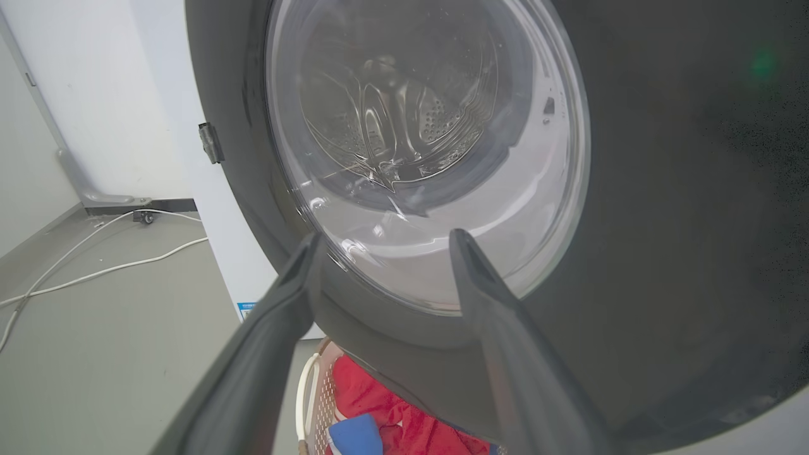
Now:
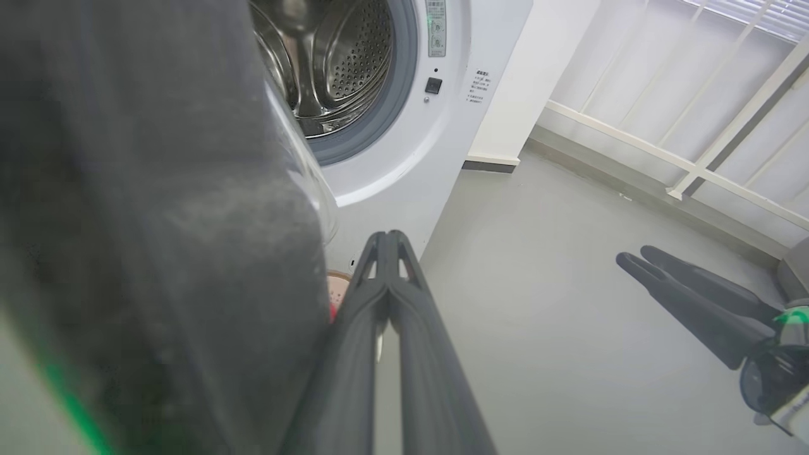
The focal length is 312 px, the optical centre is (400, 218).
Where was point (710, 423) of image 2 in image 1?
out of view
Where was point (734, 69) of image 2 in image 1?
out of view
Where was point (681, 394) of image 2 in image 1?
out of view
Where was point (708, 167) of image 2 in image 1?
out of view
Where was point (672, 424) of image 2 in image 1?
out of view
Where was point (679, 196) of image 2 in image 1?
out of view
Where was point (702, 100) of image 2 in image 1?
out of view
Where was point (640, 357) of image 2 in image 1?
out of view
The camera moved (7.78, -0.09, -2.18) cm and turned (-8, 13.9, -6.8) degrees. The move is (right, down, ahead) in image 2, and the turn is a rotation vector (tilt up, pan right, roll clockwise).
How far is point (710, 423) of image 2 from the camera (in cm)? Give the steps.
In image 1: out of view, so can't triangulate
Estimated depth ≈ 68.2 cm
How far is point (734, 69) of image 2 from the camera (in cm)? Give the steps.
In image 1: out of view, so can't triangulate
Estimated depth ≈ 122.9 cm
